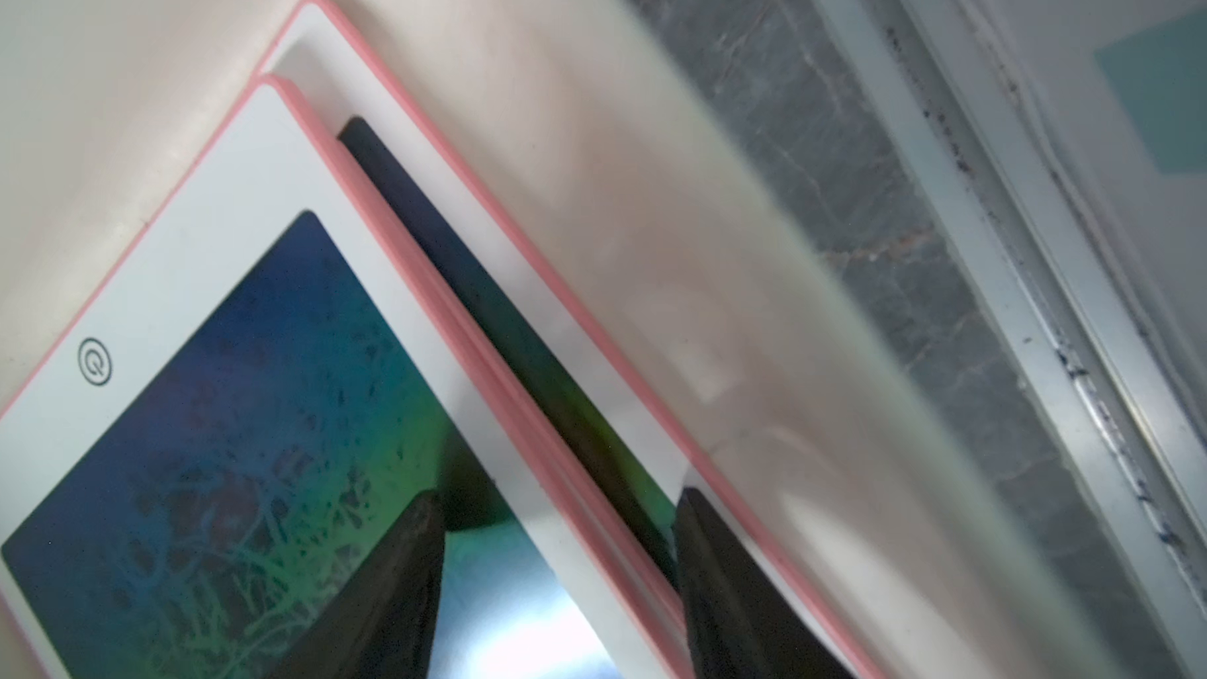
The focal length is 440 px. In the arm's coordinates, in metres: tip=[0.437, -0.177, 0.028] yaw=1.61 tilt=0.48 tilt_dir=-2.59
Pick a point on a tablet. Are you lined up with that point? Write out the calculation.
Tablet: pixel (274, 380)
Spot straight below the gripper: (564, 527)
Gap right in the image: about -0.068 m
Gap up in the image: about 0.027 m
Image right, in the arm's axes = (cos(yaw), sin(yaw)) = (cos(1.61), sin(1.61)) = (-0.039, 0.999)
Image up, in the arm's axes = (-sin(yaw), cos(yaw)) = (-0.999, -0.039)
Move = gap right * image right + gap up * image up = -0.068 * (-0.039, 0.999) + 0.027 * (-0.999, -0.039) = (-0.024, -0.069) m
Target = tip + move = (0.437, -0.177) + (-0.024, -0.069) = (0.413, -0.246) m
Length of the move = sqrt((-0.024)^2 + (-0.069)^2) = 0.073 m
Lined up (within 0.02 m)? 0.073 >= 0.02, so no
